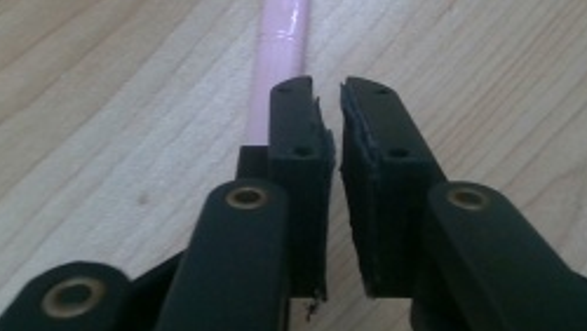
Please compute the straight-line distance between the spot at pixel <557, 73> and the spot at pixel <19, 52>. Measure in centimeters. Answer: 14.5 cm
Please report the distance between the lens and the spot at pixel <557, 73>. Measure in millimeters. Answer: 137 mm
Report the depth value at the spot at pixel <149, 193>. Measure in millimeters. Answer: 128 mm
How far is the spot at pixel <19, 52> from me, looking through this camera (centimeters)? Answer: 13.2 cm
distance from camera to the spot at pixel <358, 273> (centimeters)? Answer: 12.6 cm
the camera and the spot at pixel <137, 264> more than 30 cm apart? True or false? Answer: false
